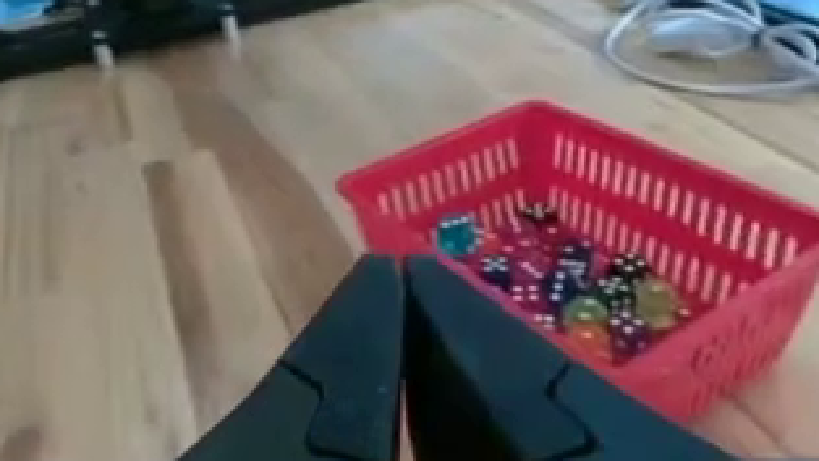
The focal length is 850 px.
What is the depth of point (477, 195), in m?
0.382
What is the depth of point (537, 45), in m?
0.607
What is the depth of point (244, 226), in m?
0.439
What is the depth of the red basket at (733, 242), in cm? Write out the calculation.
Real size ≈ 15.4 cm
Opposite edges: (434, 139), (788, 339)
Size in the image = sqrt((788 - 434)^2 + (339 - 139)^2) = 407 px
Depth = focal length * real size / size in the image = 850 * 15.4 / 407 = 32.2 cm
